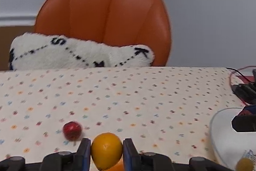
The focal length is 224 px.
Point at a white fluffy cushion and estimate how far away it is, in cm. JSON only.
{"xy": [80, 53], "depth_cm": 70.6}
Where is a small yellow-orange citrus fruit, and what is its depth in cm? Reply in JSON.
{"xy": [106, 150], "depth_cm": 14.5}
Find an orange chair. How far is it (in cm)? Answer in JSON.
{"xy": [107, 25], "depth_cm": 80.1}
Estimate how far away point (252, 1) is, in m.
0.922
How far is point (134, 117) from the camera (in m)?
0.362
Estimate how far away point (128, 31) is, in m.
0.781
